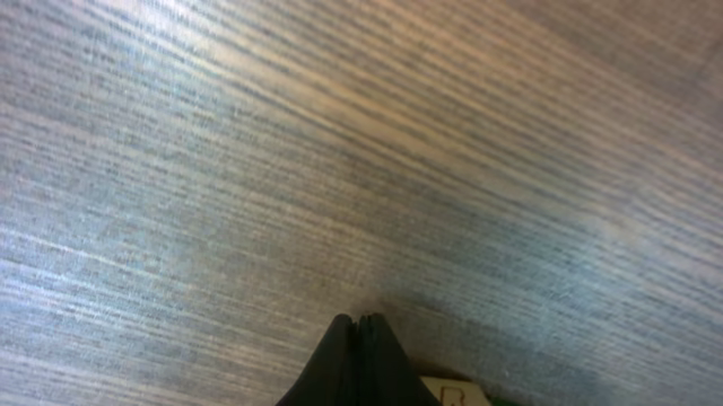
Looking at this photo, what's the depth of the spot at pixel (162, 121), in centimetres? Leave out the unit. 9.2
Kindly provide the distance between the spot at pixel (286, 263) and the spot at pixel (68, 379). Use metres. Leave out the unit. 0.072
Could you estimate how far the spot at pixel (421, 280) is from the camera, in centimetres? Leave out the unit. 10.8
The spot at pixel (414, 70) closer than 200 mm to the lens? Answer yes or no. Yes.
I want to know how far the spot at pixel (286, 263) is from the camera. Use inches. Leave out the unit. 4.1
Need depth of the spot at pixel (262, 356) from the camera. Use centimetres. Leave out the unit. 10.8
